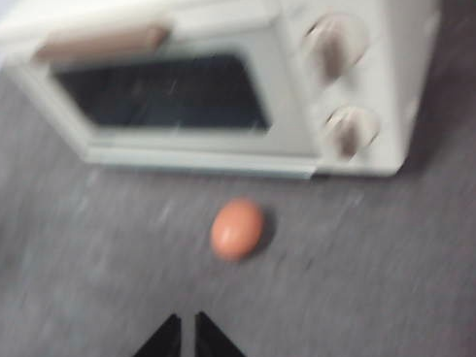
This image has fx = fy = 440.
| left or right the egg | Right. |
| the egg camera range | 37.6 cm. |
